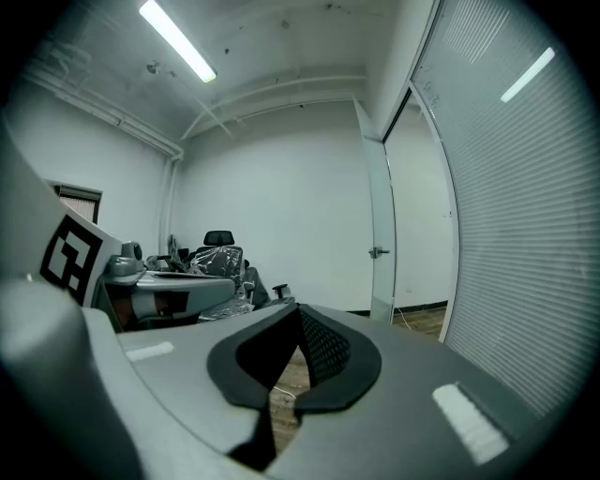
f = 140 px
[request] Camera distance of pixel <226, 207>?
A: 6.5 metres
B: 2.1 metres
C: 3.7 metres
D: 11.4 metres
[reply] B
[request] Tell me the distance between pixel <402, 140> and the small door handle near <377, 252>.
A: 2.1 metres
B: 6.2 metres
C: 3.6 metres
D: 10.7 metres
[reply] A
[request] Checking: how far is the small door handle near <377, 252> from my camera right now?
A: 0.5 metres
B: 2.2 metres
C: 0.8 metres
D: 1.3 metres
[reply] C
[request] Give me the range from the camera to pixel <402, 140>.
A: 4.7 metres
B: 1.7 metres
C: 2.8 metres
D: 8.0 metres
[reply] B
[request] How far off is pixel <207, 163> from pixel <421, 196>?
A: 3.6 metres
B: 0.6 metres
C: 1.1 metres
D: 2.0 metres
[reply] A
